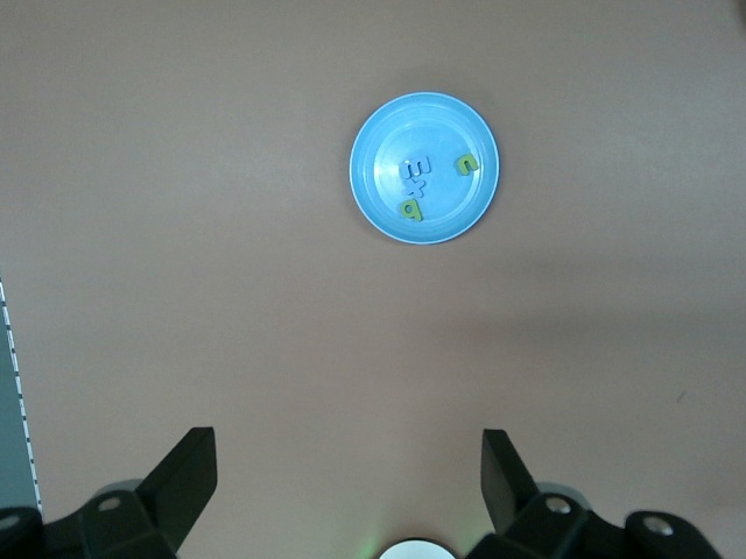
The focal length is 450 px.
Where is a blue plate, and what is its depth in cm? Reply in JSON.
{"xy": [385, 214], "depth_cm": 63.4}
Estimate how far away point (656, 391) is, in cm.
65.4
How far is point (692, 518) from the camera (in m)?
0.681
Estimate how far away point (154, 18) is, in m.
0.627
